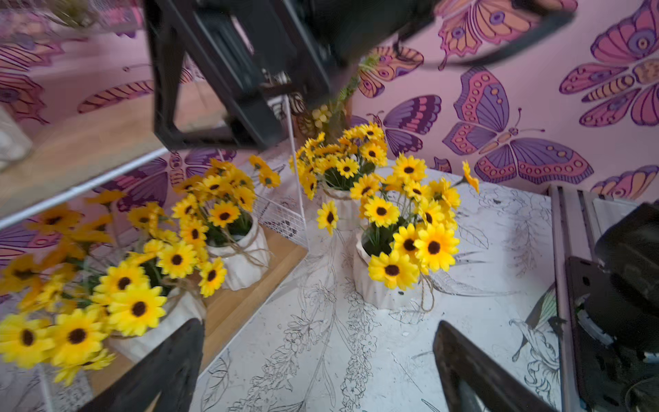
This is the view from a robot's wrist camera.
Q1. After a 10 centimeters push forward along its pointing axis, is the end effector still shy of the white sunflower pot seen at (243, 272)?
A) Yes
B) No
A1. A

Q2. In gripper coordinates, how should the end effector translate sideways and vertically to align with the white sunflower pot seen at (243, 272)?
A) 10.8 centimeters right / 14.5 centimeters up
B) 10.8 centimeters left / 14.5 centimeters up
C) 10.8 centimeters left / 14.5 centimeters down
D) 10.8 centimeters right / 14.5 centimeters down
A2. C

